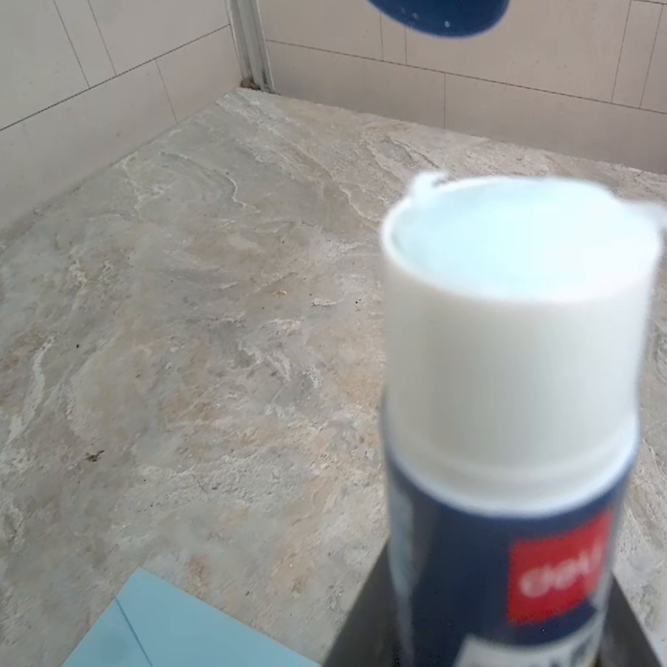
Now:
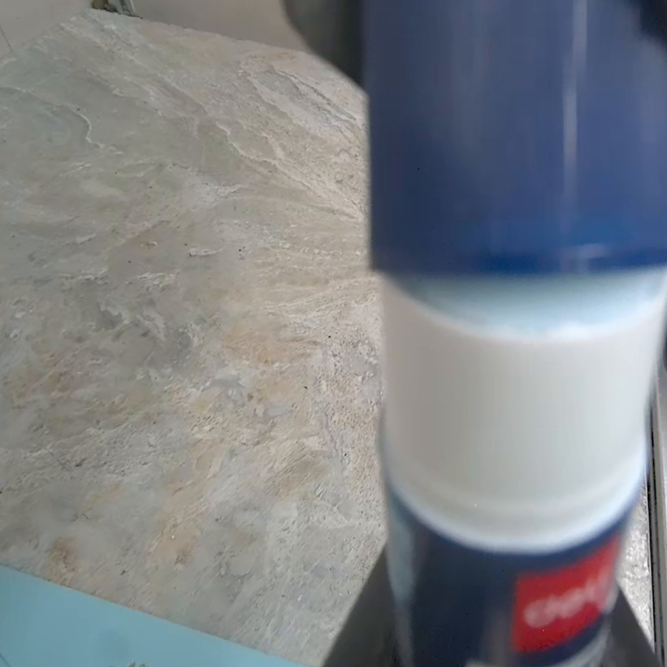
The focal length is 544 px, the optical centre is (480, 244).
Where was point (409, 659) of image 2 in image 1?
on the gripper
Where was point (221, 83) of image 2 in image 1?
[344, 151]
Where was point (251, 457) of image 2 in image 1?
[362, 498]
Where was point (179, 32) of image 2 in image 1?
[311, 107]
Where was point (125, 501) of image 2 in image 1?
[252, 527]
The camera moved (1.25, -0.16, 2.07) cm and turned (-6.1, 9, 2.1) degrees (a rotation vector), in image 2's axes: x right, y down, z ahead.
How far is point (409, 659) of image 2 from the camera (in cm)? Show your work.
Match in image 1: it moves with the camera, so can't triangulate
Depth by eye ≈ 6.0 cm
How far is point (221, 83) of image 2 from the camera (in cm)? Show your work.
Match in image 1: (344, 151)
Lens distortion: small, but non-square pixels can throw off triangulation
Depth by eye ≈ 62.1 cm
